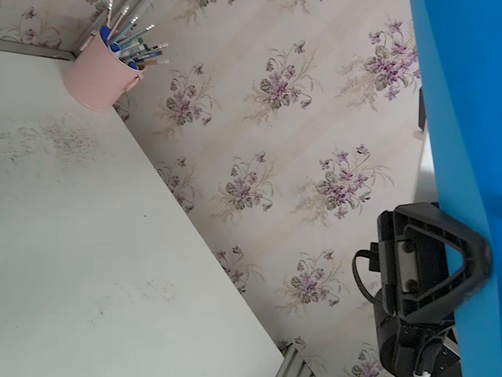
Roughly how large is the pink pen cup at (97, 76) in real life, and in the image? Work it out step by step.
Real size ≈ 11.2 cm
Edge pixels: (77, 100), (116, 56)
Apparent size = sqrt((116 - 77)^2 + (100 - 56)^2) = 59 px
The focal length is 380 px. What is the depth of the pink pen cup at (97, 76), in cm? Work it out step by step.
Distance = focal length * real size / apparent size = 380 * 11.2 / 59 = 72.1 cm
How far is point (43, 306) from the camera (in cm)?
45.2
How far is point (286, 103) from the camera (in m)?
0.74
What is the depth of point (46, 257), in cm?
48.8
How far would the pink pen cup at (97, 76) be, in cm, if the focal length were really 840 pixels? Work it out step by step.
Distance = focal length * real size / apparent size = 840 * 11.2 / 59 = 159.5 cm
